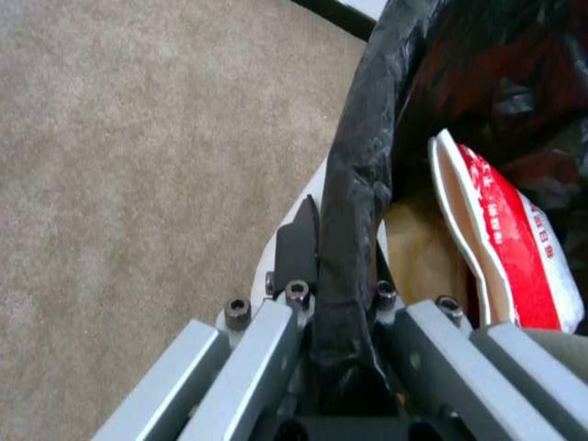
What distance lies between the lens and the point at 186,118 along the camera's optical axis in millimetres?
566

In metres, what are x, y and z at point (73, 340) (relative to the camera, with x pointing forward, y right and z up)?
(0.384, -0.285, -0.118)

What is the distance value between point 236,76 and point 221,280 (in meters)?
0.348

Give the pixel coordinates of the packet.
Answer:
[520,258]

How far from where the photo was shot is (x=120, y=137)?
505 millimetres

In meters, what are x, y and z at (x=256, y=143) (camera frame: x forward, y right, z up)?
(0.605, -0.074, 0.117)

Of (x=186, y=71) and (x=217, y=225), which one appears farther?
(x=186, y=71)

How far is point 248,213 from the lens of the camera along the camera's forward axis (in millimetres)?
543

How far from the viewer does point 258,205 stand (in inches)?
21.90

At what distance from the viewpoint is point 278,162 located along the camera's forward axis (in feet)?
2.001

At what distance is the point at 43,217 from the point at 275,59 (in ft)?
1.688

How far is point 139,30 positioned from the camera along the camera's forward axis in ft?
1.955

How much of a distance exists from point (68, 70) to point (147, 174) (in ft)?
0.654

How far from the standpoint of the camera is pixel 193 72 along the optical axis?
61.0cm

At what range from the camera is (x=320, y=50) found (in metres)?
0.789

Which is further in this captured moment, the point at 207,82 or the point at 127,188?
the point at 207,82

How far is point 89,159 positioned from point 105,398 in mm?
274

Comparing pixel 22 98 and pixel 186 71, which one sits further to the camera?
pixel 186 71
